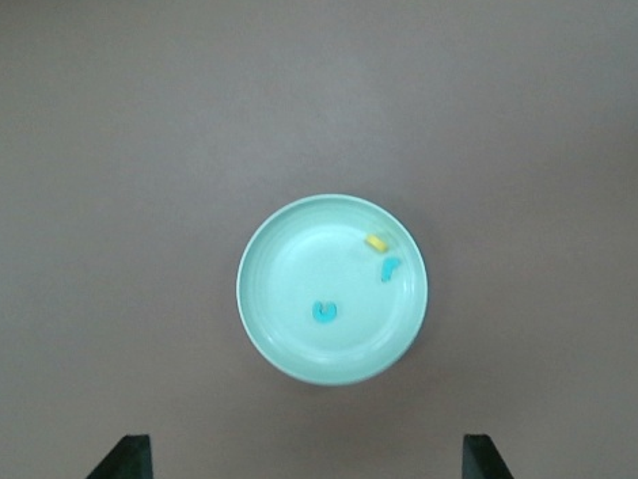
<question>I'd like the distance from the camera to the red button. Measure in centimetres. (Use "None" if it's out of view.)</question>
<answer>None</answer>
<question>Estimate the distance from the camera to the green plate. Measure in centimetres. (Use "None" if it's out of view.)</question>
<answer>~56.4 centimeters</answer>
